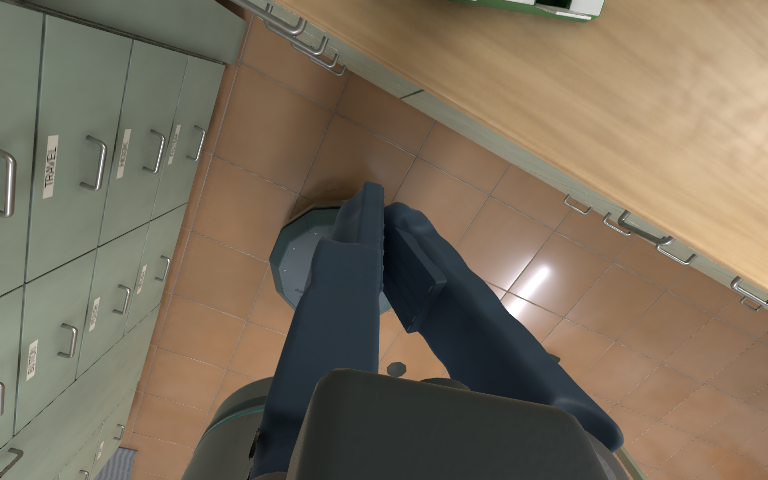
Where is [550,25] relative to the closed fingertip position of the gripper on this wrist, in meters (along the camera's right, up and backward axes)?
(0.160, 0.189, -0.137)

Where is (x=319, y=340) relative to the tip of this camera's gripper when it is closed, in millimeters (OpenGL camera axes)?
(-10, -34, 86)

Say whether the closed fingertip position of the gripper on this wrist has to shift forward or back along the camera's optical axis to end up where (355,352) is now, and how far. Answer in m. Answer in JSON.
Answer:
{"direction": "back", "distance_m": 0.086}

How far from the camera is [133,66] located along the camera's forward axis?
1.999 ft

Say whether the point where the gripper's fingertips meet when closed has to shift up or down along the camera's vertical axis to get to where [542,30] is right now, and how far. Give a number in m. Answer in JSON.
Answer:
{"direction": "up", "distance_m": 0.186}

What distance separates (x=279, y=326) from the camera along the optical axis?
1470 mm

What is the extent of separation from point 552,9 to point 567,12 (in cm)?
1.1

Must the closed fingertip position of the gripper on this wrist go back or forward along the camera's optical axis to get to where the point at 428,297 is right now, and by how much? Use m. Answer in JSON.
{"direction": "back", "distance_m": 0.048}

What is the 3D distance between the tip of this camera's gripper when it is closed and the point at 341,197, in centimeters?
110.2

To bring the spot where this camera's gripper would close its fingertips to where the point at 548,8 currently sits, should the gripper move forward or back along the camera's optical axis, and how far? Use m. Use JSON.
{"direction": "forward", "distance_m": 0.090}

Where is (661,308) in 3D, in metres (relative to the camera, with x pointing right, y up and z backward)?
(1.358, -0.335, -1.495)

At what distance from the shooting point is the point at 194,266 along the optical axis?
1.33 metres

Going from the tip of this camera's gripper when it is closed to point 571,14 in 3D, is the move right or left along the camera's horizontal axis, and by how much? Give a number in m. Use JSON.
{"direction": "right", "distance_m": 0.144}

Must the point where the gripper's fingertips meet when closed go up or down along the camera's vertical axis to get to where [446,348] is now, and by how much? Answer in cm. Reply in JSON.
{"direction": "down", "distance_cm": 4.9}

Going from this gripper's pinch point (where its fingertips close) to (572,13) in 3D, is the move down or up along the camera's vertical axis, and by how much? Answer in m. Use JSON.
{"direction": "up", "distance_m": 0.158}

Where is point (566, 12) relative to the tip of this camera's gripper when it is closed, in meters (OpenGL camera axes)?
(0.141, 0.158, -0.079)

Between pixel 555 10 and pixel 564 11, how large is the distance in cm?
1.0

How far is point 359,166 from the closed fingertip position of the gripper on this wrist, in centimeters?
107.0

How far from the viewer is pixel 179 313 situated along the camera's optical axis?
1.42 m

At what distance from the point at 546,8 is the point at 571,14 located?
2.3cm
